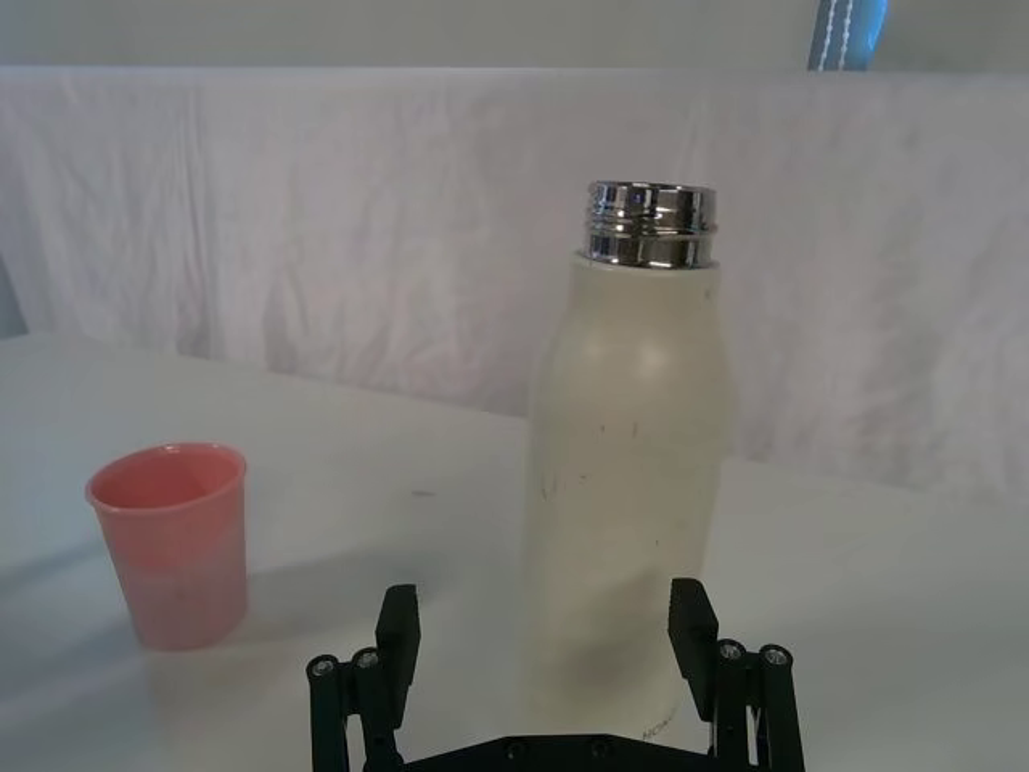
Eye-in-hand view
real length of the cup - 9.9 centimeters
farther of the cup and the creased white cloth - the creased white cloth
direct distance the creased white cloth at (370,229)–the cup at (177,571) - 44.8 centimeters
